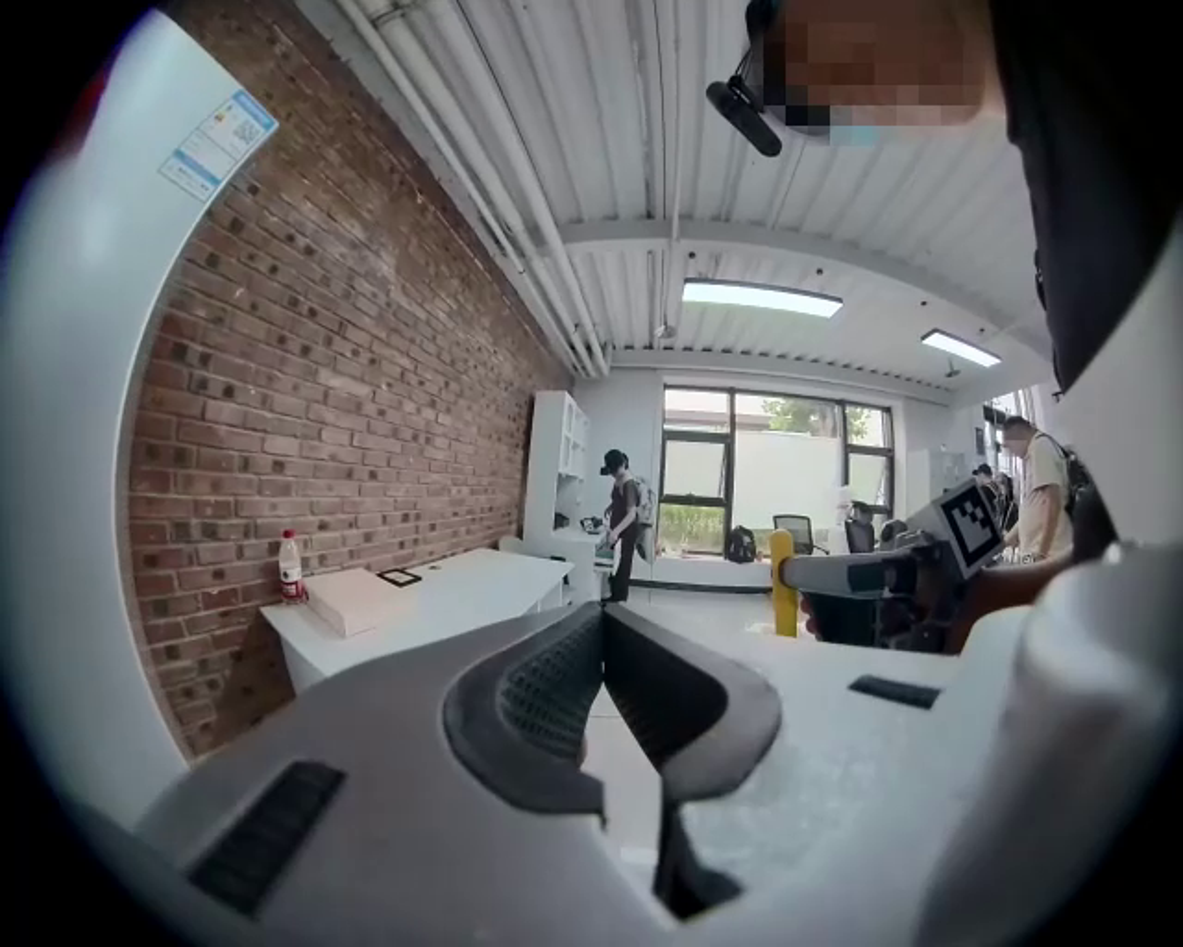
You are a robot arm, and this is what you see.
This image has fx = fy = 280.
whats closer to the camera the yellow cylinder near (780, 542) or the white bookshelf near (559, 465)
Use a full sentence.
Between the yellow cylinder near (780, 542) and the white bookshelf near (559, 465), the lens is nearest to the yellow cylinder.

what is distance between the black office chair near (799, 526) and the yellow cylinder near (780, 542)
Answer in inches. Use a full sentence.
The 3D distance between the black office chair near (799, 526) and the yellow cylinder near (780, 542) comes to 145.5 inches.

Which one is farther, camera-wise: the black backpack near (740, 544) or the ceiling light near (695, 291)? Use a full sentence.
Of the black backpack near (740, 544) and the ceiling light near (695, 291), the more remote from the camera is the black backpack.

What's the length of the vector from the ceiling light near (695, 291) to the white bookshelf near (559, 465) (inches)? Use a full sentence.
The estimated distance from the white bookshelf near (559, 465) to the ceiling light near (695, 291) is 65.2 inches.

